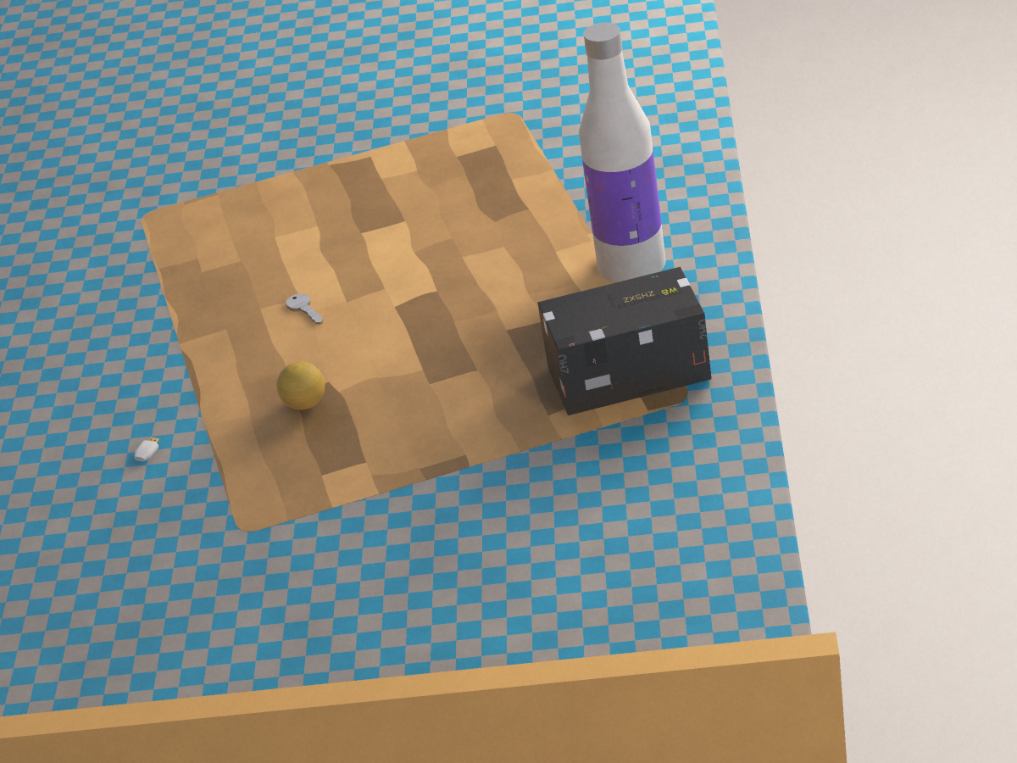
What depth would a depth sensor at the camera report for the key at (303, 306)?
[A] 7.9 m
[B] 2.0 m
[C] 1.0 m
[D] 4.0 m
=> [B]
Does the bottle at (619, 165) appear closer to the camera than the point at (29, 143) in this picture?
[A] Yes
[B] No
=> [A]
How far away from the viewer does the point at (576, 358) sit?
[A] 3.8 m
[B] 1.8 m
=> [B]
